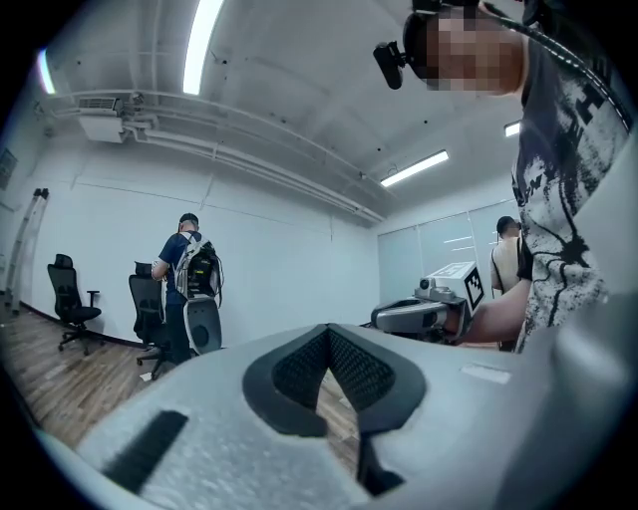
Q: What's the distance from my viewpoint to the spot at pixel [347, 212]? Report lengths in m. Answer in JSON.
A: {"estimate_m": 3.85}
Q: Estimate the distance between the camera and the spot at pixel [251, 217]. Report lengths in m. Answer in JSON.
A: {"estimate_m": 2.35}
Q: Measure how much further back the spot at pixel [370, 310] is relative to the spot at pixel [223, 309]. Report lengths in m. Answer in JSON.
A: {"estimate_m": 1.89}
Q: Now find how far the spot at pixel [251, 217] is from the spot at pixel [369, 183]. Report lengths in m. Answer in JSON.
A: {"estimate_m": 2.85}
Q: How far does the camera sit from the spot at pixel [369, 183]? Report lengths in m. Answer in JSON.
A: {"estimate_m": 3.51}
